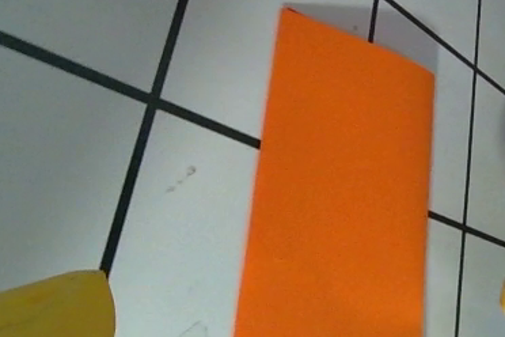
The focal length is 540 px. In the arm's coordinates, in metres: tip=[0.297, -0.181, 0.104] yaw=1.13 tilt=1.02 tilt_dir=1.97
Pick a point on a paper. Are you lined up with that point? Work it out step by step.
Paper: pixel (340, 237)
Going straight down, the gripper lands at: (92, 269)
Offset right in the image ≈ 0.105 m
Offset up in the image ≈ 0.009 m
Image right, in the arm's axes = (cos(yaw), sin(yaw)) = (cos(1.13), sin(1.13)) = (0.427, 0.904)
Image up, in the arm's axes = (-sin(yaw), cos(yaw)) = (-0.904, 0.427)
Move = offset right · image right + offset up · image up = 0.105 · (0.427, 0.904) + 0.009 · (-0.904, 0.427) = (0.037, 0.099) m
Goal = tip + move = (0.297, -0.181) + (0.037, 0.099) = (0.334, -0.082) m
Length of the move = √(0.037² + 0.099²) = 0.106 m
Lined up (within 0.02 m)? 0.106 ≥ 0.02, so no
